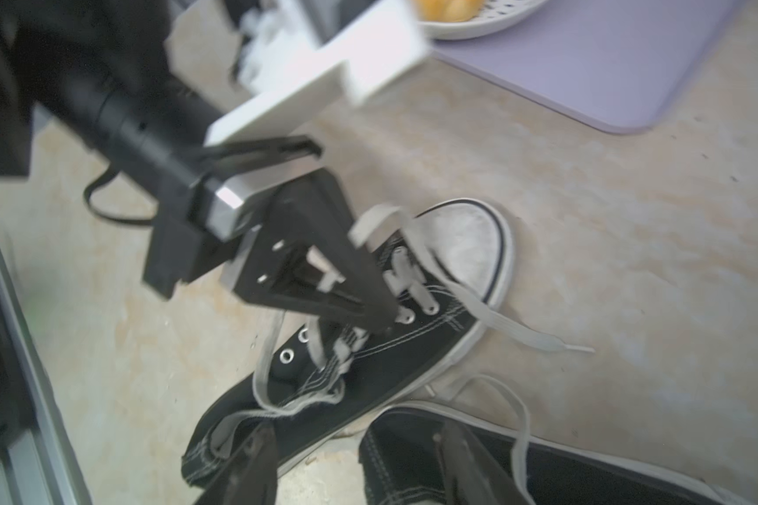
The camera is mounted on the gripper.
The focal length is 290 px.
Is the shoe at x=448, y=276 off the gripper's direction of travel by a distance greater than 1 in?
1: Yes 2: No
=> 1
Going by the photo, to move the shoe at x=448, y=276 to where the lilac tray at x=603, y=57 is, would you go right or left?
1: left 2: right
=> 2
Along the gripper's pointing axis, does a displacement of 6.8 in leave the fingertips short of the plane level with the shoe at x=448, y=276?
1: Yes 2: No
=> 2
Looking from the shoe at x=448, y=276 in the image, is the lilac tray at x=603, y=57 up or down?
1: down 2: up
=> 2
If the gripper moves 23 in forward, will its fingertips overshoot the lilac tray at x=603, y=57?
1: No 2: Yes
=> 2
